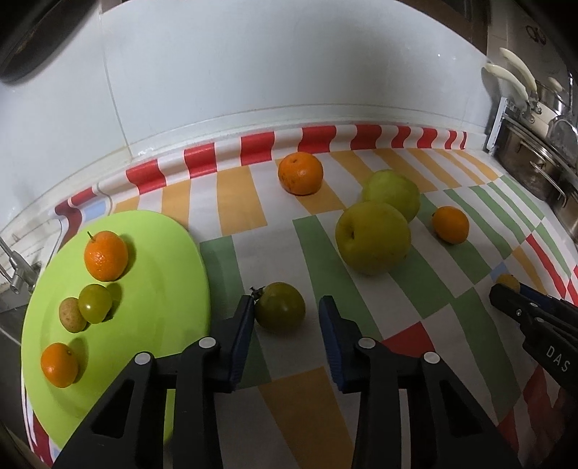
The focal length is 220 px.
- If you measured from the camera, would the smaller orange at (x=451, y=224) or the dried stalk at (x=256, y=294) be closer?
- The dried stalk
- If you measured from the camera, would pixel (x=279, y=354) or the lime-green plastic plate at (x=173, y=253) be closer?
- Pixel (x=279, y=354)
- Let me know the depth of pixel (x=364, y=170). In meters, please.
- Roughly 0.239 m
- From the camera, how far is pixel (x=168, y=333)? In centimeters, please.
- Roughly 10.9 cm
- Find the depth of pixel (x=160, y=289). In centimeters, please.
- Roughly 13.1 cm
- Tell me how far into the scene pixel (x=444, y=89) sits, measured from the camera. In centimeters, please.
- Roughly 24.2 cm
